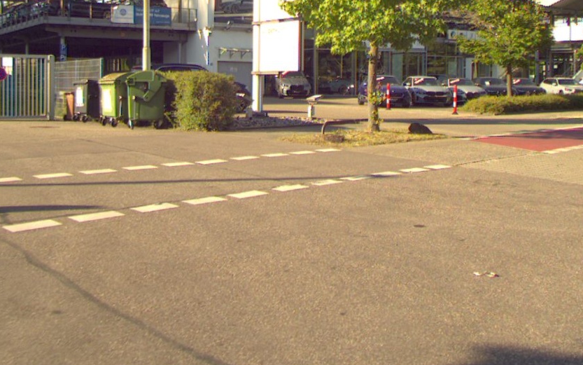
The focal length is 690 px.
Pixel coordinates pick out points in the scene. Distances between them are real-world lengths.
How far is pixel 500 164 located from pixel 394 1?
714 centimetres

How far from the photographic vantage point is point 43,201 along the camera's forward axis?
736cm

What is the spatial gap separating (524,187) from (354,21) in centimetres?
784

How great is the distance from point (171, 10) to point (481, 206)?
41.8 m

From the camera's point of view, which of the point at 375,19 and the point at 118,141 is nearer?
the point at 118,141

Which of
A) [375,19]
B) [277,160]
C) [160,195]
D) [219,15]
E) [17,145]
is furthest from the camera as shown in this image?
[219,15]

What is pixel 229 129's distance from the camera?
16472 mm

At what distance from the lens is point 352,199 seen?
825 centimetres

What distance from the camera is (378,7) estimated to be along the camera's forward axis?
47.9ft

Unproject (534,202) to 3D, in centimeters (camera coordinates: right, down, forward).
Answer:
(283, 20, 857)

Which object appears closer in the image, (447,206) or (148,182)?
(447,206)

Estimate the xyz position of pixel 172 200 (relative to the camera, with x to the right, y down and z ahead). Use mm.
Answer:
(-1325, 193, 7673)

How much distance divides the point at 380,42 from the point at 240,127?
388cm

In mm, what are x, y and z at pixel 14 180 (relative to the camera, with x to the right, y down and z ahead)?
(-3465, -8, 8457)

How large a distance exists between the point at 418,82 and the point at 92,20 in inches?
758

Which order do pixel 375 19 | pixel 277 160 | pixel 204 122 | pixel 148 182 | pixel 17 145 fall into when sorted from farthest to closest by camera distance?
pixel 204 122 > pixel 375 19 > pixel 17 145 > pixel 277 160 > pixel 148 182

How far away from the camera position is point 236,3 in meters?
43.5

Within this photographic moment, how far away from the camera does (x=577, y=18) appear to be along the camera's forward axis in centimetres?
7426

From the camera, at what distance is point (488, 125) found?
19677mm

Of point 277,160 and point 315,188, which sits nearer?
point 315,188

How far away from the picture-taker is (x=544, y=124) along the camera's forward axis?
21129mm

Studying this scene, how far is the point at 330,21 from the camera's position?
1588 cm

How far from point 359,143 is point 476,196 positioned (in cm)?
554
